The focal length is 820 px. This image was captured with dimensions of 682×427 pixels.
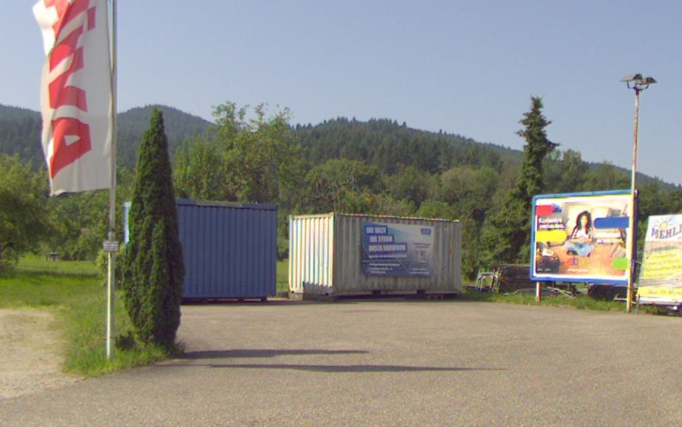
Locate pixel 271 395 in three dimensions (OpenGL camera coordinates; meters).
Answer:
(-0.78, -1.95, -9.06)

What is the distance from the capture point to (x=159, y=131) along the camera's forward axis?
1282 cm

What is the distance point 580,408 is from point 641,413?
0.63 meters

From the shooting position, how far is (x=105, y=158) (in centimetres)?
1135

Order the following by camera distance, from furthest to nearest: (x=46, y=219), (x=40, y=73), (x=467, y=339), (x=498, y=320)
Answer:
(x=46, y=219)
(x=498, y=320)
(x=467, y=339)
(x=40, y=73)

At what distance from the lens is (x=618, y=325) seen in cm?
1789

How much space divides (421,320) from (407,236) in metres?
11.2

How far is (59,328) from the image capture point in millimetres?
17263

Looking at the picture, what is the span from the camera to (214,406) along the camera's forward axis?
8.40 m

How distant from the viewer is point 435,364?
38.5 feet

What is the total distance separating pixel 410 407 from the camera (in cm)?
873

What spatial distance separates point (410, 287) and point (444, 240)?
216cm

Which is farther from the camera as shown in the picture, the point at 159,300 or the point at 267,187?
the point at 267,187

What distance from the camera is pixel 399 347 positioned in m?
13.1

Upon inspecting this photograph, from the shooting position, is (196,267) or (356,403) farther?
(196,267)

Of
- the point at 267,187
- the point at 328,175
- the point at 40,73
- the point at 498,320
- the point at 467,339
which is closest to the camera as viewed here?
the point at 40,73

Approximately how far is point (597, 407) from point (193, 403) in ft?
14.7

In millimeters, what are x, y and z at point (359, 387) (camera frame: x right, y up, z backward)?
(219, -2007, -9823)

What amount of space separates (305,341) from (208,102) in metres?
35.3

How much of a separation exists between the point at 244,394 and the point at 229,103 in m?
39.1

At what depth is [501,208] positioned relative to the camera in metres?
38.2

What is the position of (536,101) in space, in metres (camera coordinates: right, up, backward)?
(8.66, 4.75, -37.75)

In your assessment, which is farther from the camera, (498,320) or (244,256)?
(244,256)
